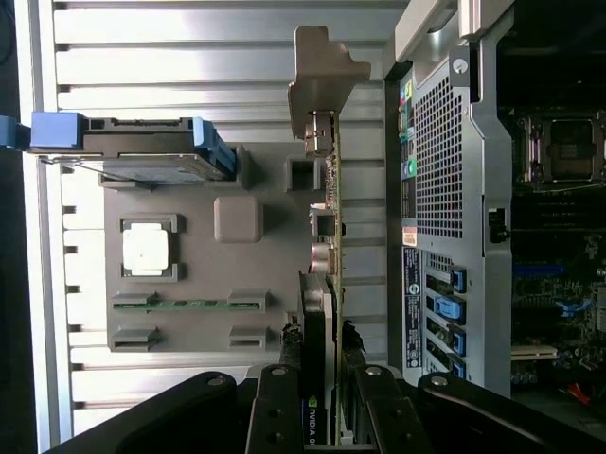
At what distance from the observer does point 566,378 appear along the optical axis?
0.354 meters

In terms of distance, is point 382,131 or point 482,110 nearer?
point 482,110

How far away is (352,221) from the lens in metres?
0.377

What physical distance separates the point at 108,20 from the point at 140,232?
0.703 feet

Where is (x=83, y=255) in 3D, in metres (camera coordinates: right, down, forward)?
(-0.219, 0.025, 0.371)

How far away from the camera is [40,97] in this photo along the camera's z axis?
1.201 feet

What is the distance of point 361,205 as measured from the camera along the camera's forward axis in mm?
376

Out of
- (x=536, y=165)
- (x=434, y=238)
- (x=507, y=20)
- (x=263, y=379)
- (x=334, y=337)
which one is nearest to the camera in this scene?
(x=263, y=379)

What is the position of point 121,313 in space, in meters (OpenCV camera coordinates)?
(-0.178, 0.081, 0.366)

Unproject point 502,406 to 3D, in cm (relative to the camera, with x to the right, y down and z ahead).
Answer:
(4.8, 4.2, 8.8)

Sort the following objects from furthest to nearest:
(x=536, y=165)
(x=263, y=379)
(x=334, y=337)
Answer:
(x=536, y=165) > (x=334, y=337) > (x=263, y=379)

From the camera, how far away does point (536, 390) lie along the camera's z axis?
0.364 m

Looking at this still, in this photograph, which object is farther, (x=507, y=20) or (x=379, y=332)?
(x=379, y=332)

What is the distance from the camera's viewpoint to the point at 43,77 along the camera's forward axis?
363mm

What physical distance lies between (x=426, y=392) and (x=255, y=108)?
1.082 ft

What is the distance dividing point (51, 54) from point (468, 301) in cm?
43.3

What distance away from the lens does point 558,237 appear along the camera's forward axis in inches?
14.36

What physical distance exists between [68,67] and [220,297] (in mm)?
273

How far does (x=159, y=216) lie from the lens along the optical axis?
0.356m

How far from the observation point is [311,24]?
368mm

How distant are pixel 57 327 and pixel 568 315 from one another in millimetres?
503

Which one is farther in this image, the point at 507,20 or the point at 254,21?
the point at 254,21

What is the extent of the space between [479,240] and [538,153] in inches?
8.10
